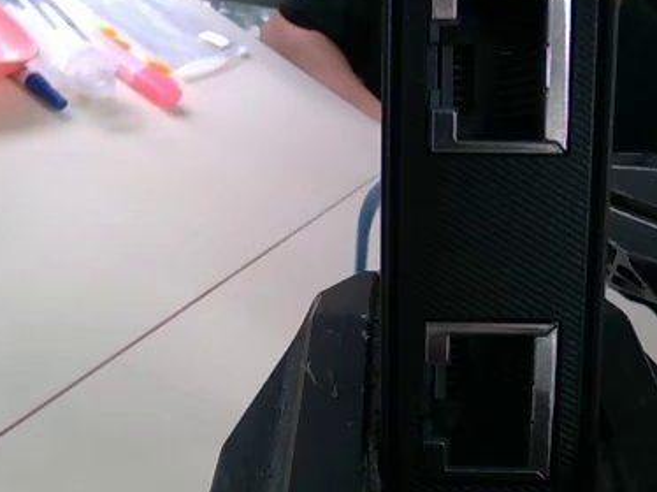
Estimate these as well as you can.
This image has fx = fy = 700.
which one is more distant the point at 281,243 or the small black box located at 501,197 point at 281,243
